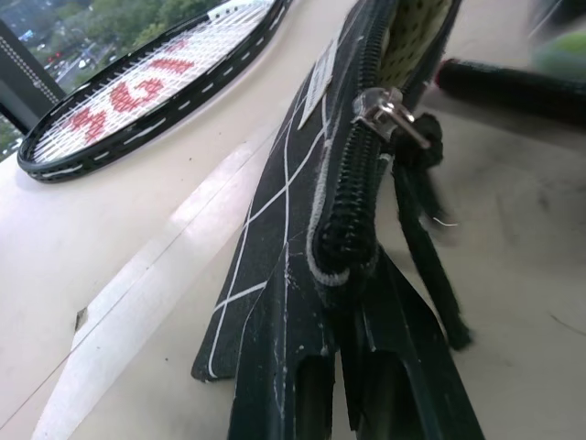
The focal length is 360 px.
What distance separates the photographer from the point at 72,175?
1.034 ft

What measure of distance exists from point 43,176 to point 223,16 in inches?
11.03

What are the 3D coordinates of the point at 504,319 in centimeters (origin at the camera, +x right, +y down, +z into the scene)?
(6.7, 3.2, 11.3)

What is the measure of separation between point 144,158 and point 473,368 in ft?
0.921

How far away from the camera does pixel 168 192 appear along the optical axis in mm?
251

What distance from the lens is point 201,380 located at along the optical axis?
5.58 inches

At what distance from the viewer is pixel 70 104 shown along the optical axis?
0.450m

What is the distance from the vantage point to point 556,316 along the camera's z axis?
0.360 ft

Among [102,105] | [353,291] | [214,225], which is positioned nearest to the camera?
[353,291]

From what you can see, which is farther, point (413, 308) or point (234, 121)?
point (234, 121)

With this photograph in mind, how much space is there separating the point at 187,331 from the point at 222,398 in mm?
40

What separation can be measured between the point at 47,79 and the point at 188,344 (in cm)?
50.3

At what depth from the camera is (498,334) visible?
11.1cm

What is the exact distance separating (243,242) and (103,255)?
0.119 metres

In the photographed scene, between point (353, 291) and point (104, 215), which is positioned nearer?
point (353, 291)

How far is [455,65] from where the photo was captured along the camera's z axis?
199 mm

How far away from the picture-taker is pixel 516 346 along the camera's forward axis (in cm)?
10.7

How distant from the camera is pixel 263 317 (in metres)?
0.064

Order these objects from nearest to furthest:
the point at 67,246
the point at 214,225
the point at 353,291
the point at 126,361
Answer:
the point at 353,291 < the point at 126,361 < the point at 214,225 < the point at 67,246

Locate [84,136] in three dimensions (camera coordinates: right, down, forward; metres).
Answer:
(-0.211, -0.085, 0.360)

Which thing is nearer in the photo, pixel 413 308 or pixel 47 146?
pixel 413 308

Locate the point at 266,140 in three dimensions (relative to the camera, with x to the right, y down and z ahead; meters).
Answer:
(-0.019, -0.055, 0.250)

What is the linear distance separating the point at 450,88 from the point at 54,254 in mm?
282
